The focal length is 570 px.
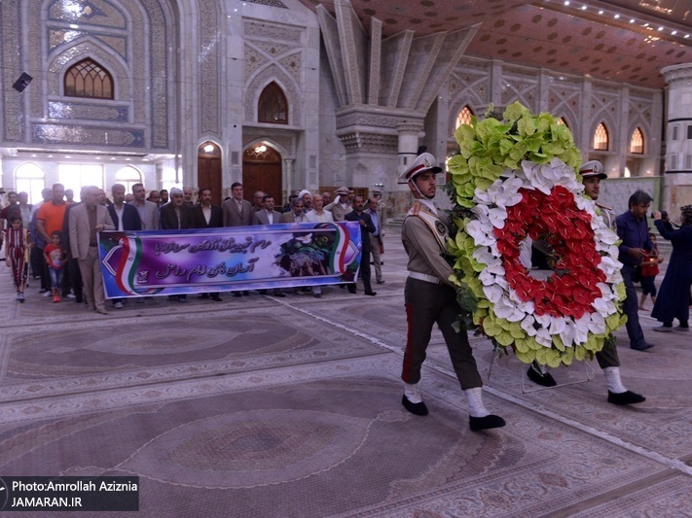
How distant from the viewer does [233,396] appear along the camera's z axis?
12.6 feet

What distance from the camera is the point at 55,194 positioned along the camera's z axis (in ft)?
24.3

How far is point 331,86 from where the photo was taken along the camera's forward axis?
790 inches

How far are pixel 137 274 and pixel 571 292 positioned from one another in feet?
17.6

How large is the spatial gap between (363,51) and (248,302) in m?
13.7

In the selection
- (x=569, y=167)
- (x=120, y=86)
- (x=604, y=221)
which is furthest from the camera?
(x=120, y=86)

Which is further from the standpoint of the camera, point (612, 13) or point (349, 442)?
point (612, 13)

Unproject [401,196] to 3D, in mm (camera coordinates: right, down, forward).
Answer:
(2012, -2260, 20669)

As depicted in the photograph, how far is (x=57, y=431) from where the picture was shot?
3201 millimetres

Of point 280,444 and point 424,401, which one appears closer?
point 280,444

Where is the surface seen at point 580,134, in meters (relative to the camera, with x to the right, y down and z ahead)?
(10.53, -5.59, 25.61)

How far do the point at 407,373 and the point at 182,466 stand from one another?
4.73ft

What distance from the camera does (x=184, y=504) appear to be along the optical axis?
96.1 inches

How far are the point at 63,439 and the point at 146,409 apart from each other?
55 centimetres

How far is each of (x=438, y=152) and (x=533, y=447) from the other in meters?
19.9

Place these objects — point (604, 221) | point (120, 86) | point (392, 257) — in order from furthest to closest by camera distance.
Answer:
point (120, 86), point (392, 257), point (604, 221)

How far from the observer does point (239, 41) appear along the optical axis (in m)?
17.6

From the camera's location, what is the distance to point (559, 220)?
3.55 metres

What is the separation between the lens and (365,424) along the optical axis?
11.1 feet

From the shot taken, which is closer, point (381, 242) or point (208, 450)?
point (208, 450)

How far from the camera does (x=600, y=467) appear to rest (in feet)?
9.27

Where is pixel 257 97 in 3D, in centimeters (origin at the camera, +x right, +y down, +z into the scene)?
(-283, -516, 1817)

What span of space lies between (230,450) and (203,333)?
276cm
